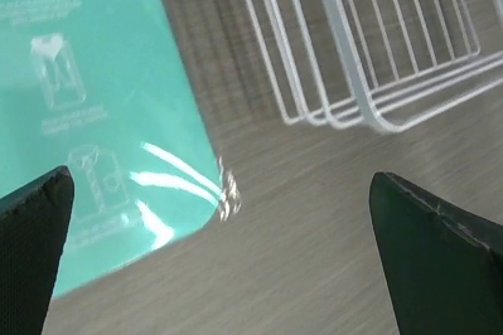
**Question:** Give me the side offset to the teal board near (23, 40), measured from the fingertips.
**Answer:** left 4.8 in

**Question:** Can you tell how far the teal board near (23, 40) is from the camera?
**Answer:** 11.5 in

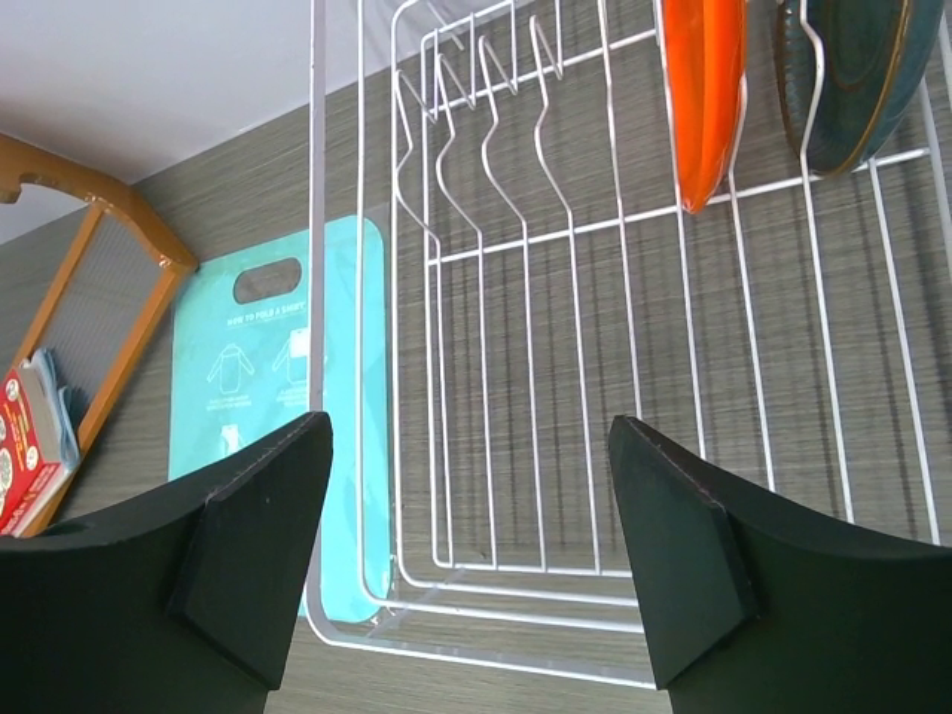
**Question:** Give me the side offset to the dark teal-blue plate near (851, 61), measured from the fingertips.
**Answer:** right 5.9 in

**Question:** Can you tell how far the dark teal-blue plate near (851, 61) is from the camera?
**Answer:** 9.0 in

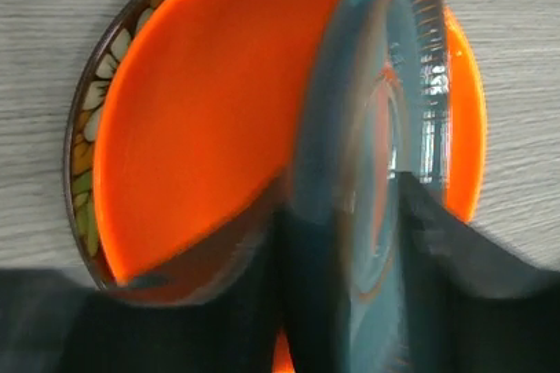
**Question:** Give me the side offset to the orange plate near (201, 124), measured from the fingertips.
**Answer:** left 1.9 in

**Question:** Can you tell how far the orange plate near (201, 124) is from the camera?
**Answer:** 6.8 in

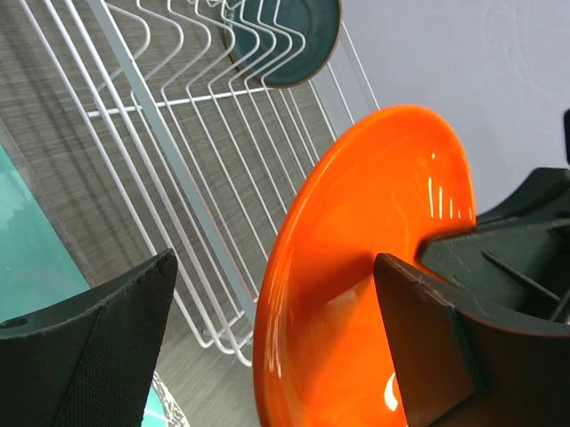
**Question:** Give me the side offset to the dark teal-blue round plate near (293, 40), measured from the fingertips.
**Answer:** right 0.6 in

**Question:** Can you tell how far the dark teal-blue round plate near (293, 40) is from the camera?
**Answer:** 15.5 in

